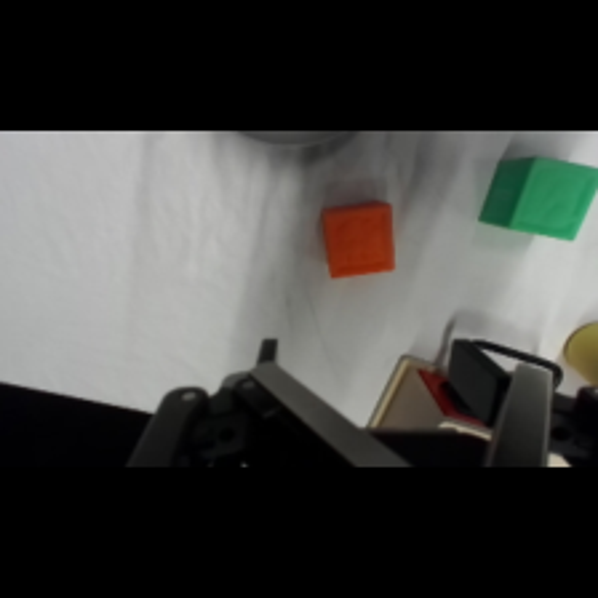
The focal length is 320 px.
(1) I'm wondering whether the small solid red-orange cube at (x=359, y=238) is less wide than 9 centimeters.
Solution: Yes.
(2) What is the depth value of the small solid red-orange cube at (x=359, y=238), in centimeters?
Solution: 27.1 centimeters.
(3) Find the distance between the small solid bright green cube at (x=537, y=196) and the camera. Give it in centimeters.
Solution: 25.4 centimeters.
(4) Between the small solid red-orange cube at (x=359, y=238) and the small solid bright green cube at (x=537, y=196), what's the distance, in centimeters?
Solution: 14.2 centimeters.
